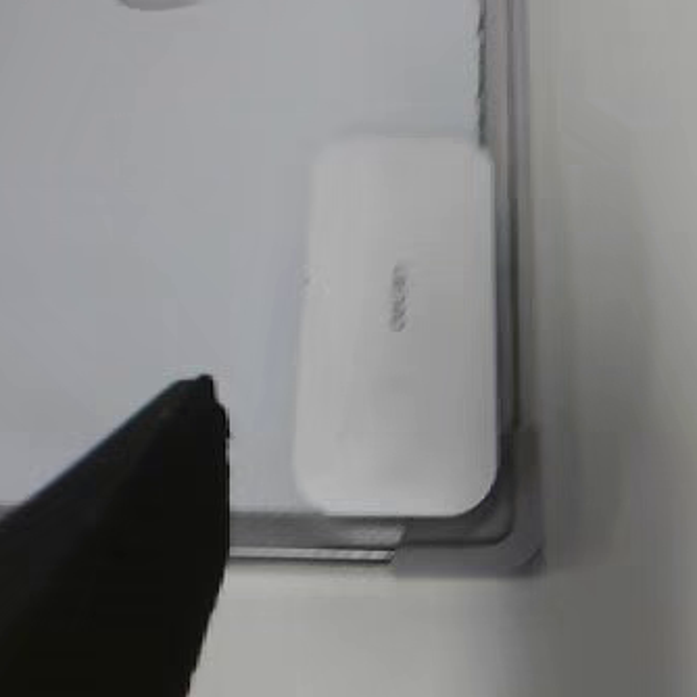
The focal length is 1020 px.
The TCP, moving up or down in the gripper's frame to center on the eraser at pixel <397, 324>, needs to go 0.093 m down.
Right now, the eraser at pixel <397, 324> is 0.214 m from the gripper tips.
